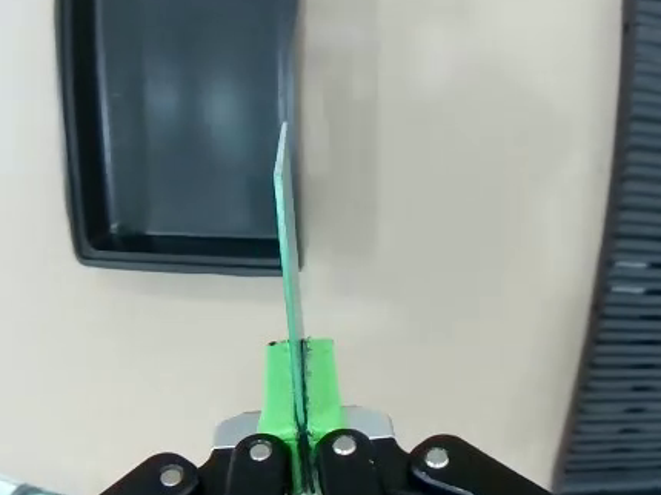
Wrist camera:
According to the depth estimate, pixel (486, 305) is 0.316 m from the camera.
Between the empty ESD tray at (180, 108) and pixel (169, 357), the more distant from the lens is pixel (169, 357).
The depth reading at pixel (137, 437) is 0.379 m.
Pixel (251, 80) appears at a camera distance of 0.291 m.
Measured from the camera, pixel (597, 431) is 0.312 m away.
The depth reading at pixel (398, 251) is 0.313 m.
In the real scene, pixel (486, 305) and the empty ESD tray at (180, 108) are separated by 0.209 m, point to point.
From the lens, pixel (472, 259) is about 0.308 m away.
